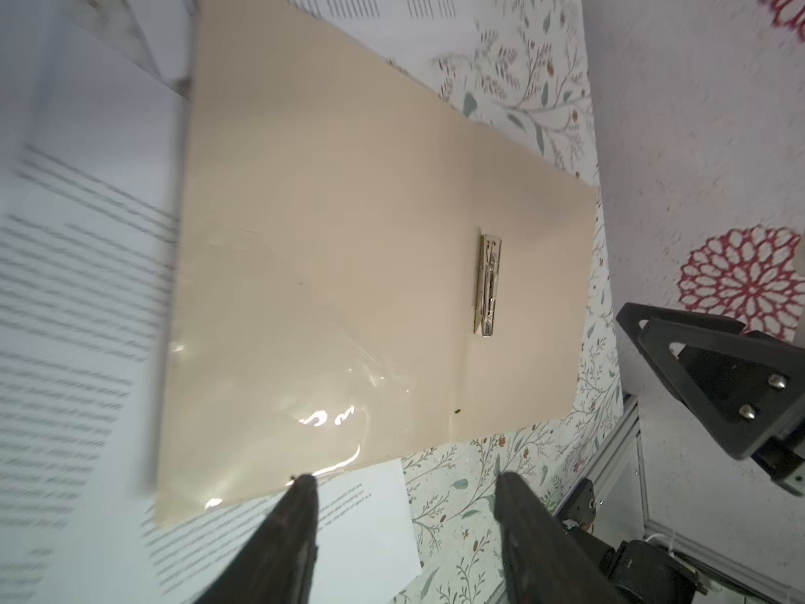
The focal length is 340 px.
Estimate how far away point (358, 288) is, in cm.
27.2
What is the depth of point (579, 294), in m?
0.490
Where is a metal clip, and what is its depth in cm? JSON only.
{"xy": [489, 254], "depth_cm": 36.4}
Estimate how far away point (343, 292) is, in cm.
26.3
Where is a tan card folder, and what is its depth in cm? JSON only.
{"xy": [348, 187], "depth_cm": 26.4}
